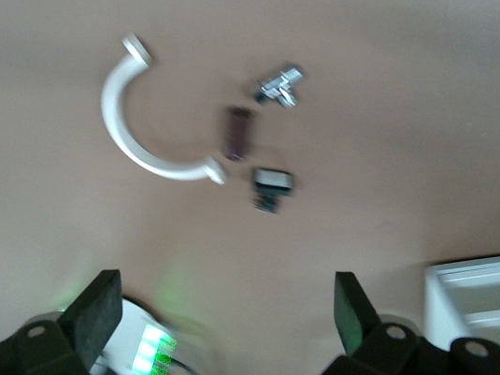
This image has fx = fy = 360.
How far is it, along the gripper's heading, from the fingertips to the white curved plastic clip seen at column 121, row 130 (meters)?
0.291 m
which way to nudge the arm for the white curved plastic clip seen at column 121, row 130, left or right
Left
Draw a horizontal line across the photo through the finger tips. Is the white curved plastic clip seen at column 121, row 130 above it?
Yes
